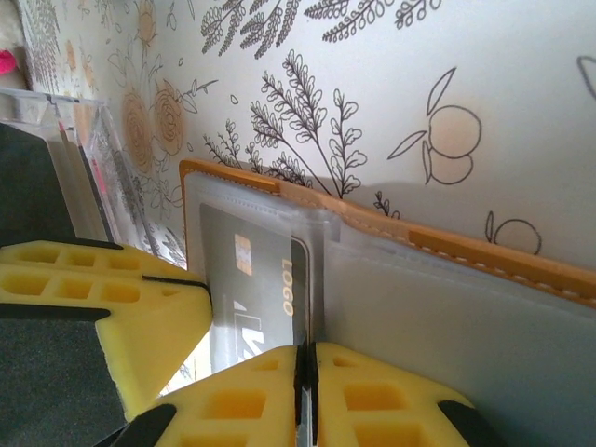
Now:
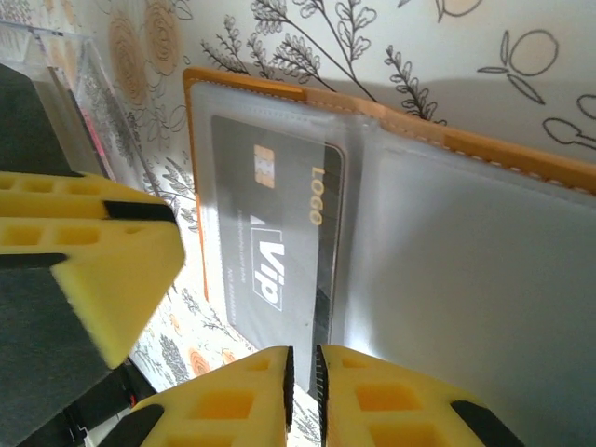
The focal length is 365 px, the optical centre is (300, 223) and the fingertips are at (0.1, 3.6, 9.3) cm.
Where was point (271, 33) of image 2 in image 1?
[268, 147]
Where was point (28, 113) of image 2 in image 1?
[39, 168]
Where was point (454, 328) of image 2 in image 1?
out of view
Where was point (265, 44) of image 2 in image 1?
[262, 155]
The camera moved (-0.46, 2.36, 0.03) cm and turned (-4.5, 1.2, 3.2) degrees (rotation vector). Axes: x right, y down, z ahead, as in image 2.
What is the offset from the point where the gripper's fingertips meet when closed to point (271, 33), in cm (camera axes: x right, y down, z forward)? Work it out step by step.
Match in image 1: (268, 147)
Lens distortion: small
With the camera's turn undone = (268, 147) rotated by (4.5, -1.2, -3.2) degrees = (254, 119)
Parallax in y = 119 − 33 = 86 px
Pixels from centre = 119 − 223 = -104 px
Depth = (focal length × move down − pixels from centre × move ahead) / parallax = (365 × 2.36 − (-104) × 0.03) / 86 = (861.4 − (-3.12)) / 86 = 864.52 / 86 = 10.1 cm
Right of the camera = (x − centre x) × depth / focal length = (271 − 300) × 10.1 / 365 = -0.8 cm
Down from the camera = (y − centre y) × depth / focal length = (33 − 223) × 10.1 / 365 = -5.3 cm
From the fingertips = (right, down, depth) − fingertips = (-0.8, -5.3, 10.1) − (0.1, 3.6, 9.3) = (-0.9, -8.9, 0.8) cm
Between the fingers? no
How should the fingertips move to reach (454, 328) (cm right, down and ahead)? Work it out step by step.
Match in image 1: out of view, so can't triangulate
Depth by eye ≈ 7.5 cm
Right of the camera = (x − centre x) × depth / focal length = (454 − 300) × 7.5 / 365 = 3.2 cm
Down from the camera = (y − centre y) × depth / focal length = (328 − 223) × 7.5 / 365 = 2.2 cm
From the fingertips = (right, down, depth) − fingertips = (3.2, 2.2, 7.5) − (0.1, 3.6, 9.3) = (3.1, -1.4, -1.8) cm
Between the fingers? no
